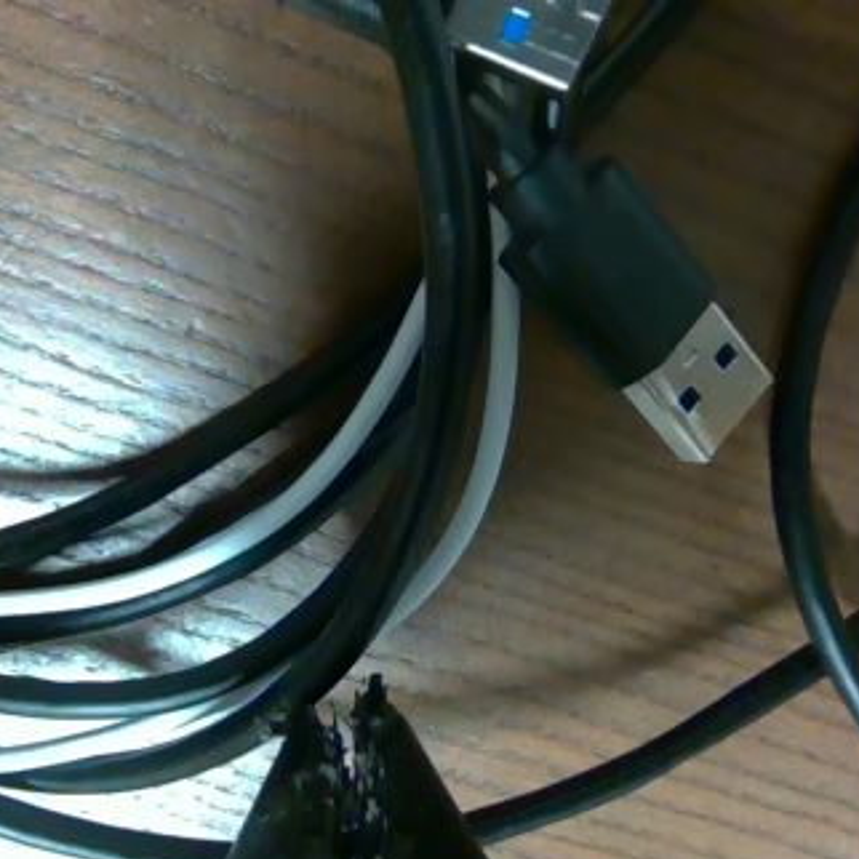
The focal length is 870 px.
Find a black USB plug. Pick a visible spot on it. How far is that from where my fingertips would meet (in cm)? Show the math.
Where the fingertips would meet: pixel (323, 794), depth ≈ 9.5 cm
Black USB plug: pixel (604, 268), depth ≈ 9.1 cm
Ahead = object depth - fingertip depth = 9.1 - 9.5 = -0.4 cm
Right of the fingertips ≈ 3.0 cm
Down from the fingertips ≈ -5.7 cm
Total distance = √(ahead² + right² + down²) = √((-0.4)² + 3.0² + (-5.7)²) = 6.5 cm
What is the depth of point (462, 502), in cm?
10.8
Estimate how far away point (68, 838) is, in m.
0.116
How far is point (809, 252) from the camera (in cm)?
10.6
